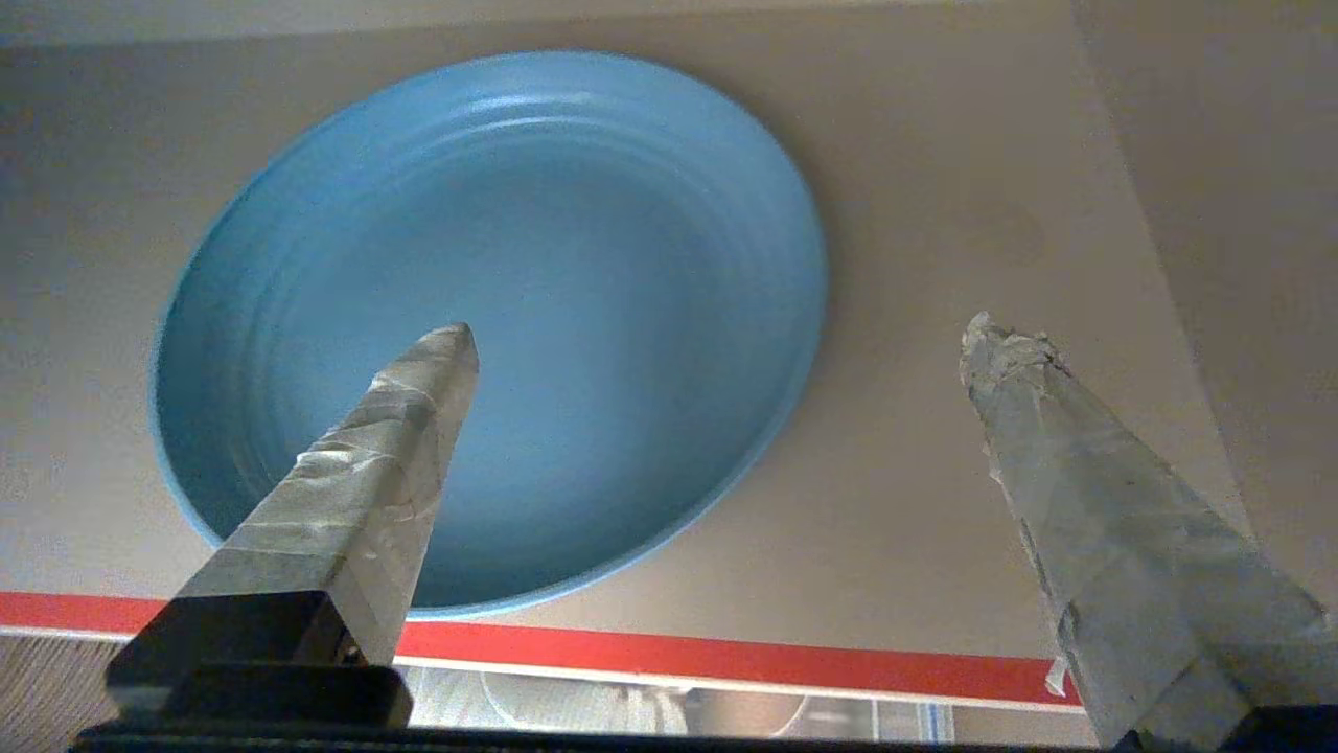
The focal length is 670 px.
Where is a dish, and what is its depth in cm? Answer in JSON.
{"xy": [492, 323], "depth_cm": 22.7}
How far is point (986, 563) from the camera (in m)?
0.171
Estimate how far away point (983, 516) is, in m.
0.177
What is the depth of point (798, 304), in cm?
19.9
